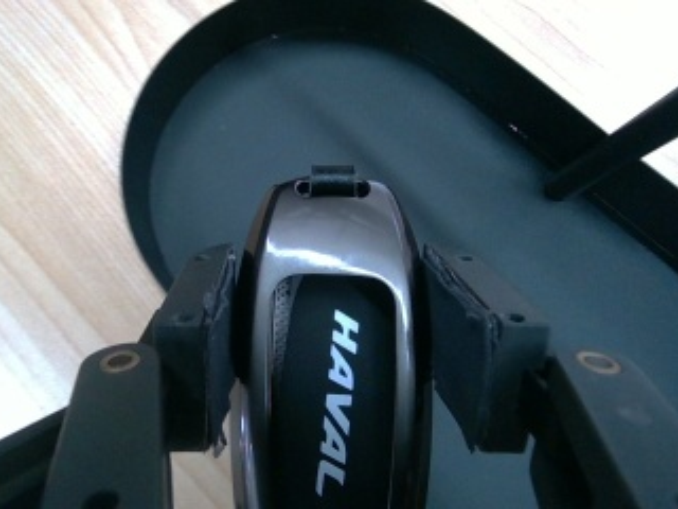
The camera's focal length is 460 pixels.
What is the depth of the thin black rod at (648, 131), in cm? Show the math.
Actual span ≈ 1.2 cm
Edge pixels: (637, 115), (660, 148)
Span in pixels = √((660 - 637)² + (148 - 115)²) = 40 px
Depth = focal length · actual span / span in pixels = 460 · 1.2 / 40 = 13.8 cm
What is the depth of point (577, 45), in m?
0.21
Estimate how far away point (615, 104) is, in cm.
20.1
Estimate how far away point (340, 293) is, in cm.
8.5
